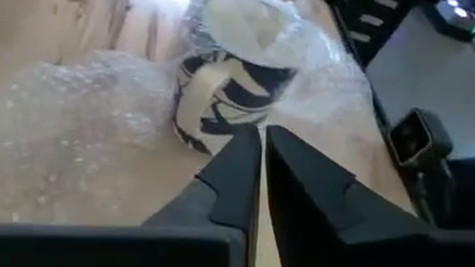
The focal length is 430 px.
Find the depth of the bubble wrap sheet near (66, 155).
Roughly 29.6 cm from the viewpoint.

How far into the scene is the mug near (237, 72), counting from the camera?
Around 27.7 cm.

What's the physical length of the mug near (237, 72)?
Around 12.4 cm long.

How far should the jaws open to grab the mug near (237, 72)?
I'd say 7.1 cm.

